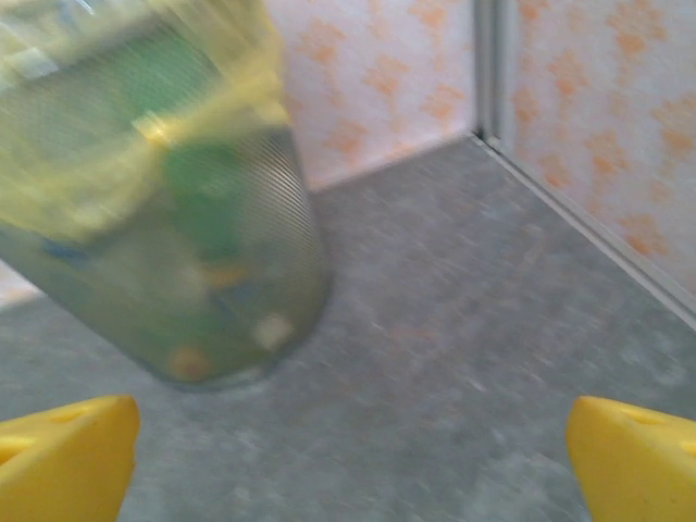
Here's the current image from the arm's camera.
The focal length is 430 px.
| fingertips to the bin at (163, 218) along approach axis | 6 inches |
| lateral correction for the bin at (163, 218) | left by 4 inches |
